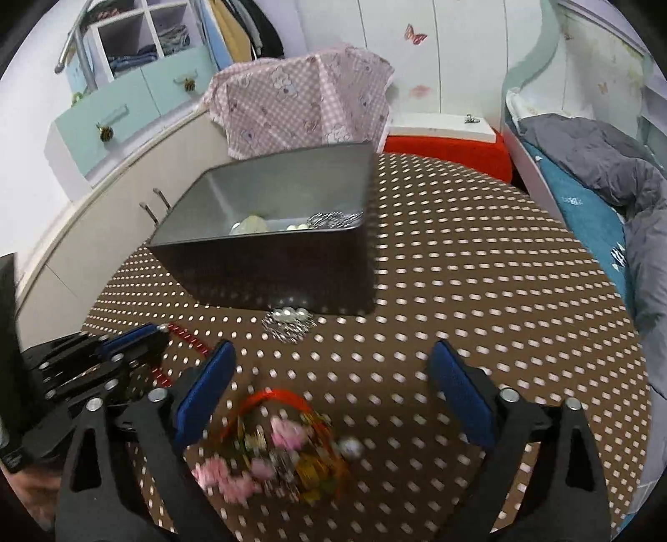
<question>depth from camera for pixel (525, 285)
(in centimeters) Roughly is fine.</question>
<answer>14 cm.</answer>
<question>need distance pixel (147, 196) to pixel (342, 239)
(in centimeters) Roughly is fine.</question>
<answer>80 cm.</answer>
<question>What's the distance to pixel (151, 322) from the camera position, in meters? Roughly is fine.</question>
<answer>0.18 m.</answer>
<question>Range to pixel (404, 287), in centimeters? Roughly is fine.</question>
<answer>16 cm.</answer>
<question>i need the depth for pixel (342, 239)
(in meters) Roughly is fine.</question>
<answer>0.11 m.</answer>
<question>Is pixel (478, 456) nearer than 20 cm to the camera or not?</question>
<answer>Yep.</answer>
